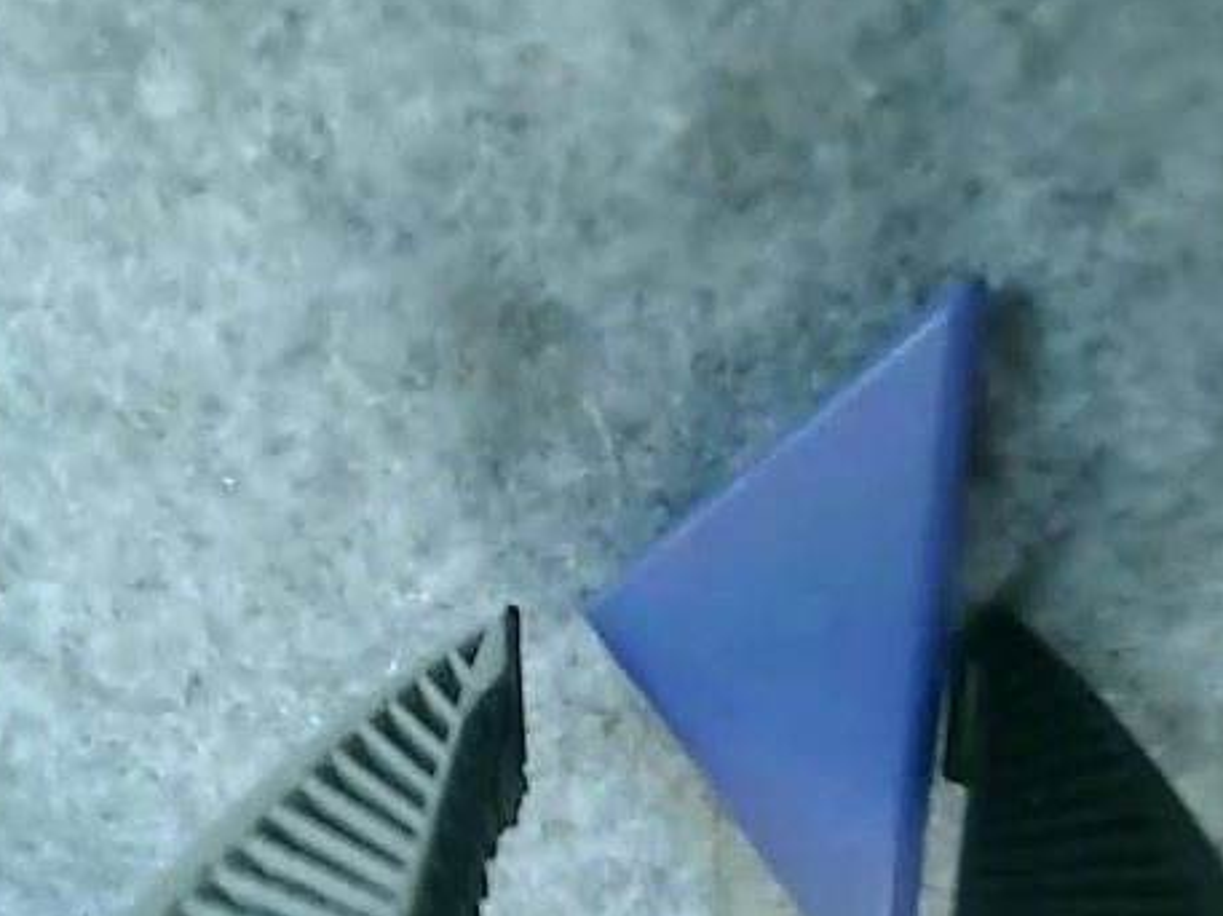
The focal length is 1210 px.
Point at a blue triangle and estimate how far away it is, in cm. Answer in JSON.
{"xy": [782, 625], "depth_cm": 10.4}
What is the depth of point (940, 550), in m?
0.099
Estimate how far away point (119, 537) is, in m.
0.126
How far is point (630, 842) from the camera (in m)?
0.128
